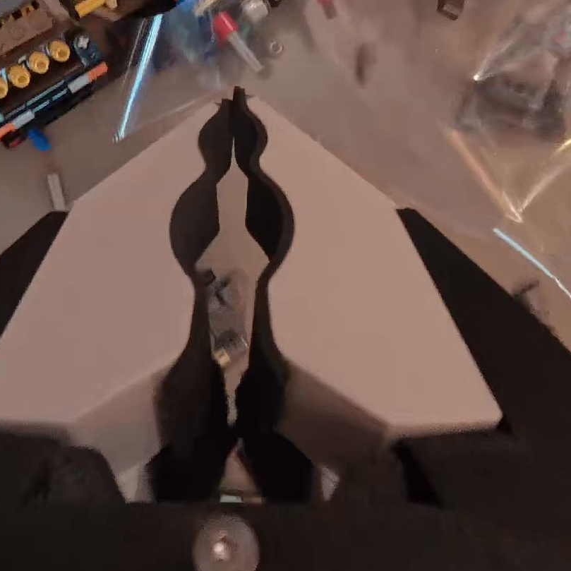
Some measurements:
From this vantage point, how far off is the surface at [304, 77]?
Approx. 23.0 cm
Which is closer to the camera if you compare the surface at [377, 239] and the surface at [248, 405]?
The surface at [377, 239]
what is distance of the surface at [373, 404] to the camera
Approx. 7.2 cm
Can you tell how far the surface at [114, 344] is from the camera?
Approx. 7.4 cm
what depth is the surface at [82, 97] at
Approx. 20.4 cm
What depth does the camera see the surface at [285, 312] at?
Approx. 8.0 cm
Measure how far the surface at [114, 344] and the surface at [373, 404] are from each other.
Approx. 3.2 cm
